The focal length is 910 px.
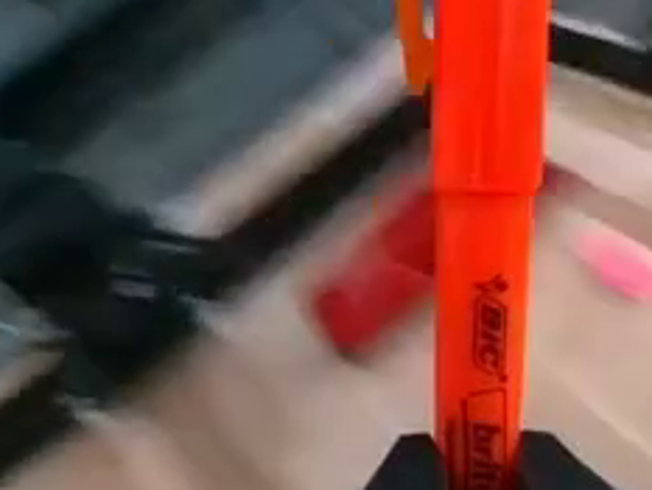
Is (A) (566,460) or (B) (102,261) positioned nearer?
(A) (566,460)

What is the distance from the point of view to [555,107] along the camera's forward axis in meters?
0.618

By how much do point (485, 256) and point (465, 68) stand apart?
19 millimetres

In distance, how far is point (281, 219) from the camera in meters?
0.678

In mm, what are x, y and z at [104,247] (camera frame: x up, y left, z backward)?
(-3, 150, -635)

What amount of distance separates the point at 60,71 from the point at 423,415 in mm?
670

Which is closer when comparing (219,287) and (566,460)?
(566,460)

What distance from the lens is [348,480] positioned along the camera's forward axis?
1.519 ft

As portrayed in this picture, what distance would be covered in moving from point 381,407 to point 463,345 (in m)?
0.404

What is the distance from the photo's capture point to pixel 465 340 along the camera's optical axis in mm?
95

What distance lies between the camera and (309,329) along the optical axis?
0.578m

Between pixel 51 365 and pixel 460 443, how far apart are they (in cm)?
61.8

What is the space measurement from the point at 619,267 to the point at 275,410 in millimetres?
214

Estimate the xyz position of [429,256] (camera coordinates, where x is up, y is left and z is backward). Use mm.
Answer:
(-7, -62, -529)

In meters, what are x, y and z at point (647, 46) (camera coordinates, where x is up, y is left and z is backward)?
(0.126, -0.206, -0.576)

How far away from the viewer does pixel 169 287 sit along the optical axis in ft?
2.120

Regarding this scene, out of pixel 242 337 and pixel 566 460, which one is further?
pixel 242 337

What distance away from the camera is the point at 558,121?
0.602 meters

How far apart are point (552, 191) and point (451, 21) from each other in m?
0.481

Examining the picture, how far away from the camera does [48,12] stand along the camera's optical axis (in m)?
1.011

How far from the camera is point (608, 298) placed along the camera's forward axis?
46.2 cm
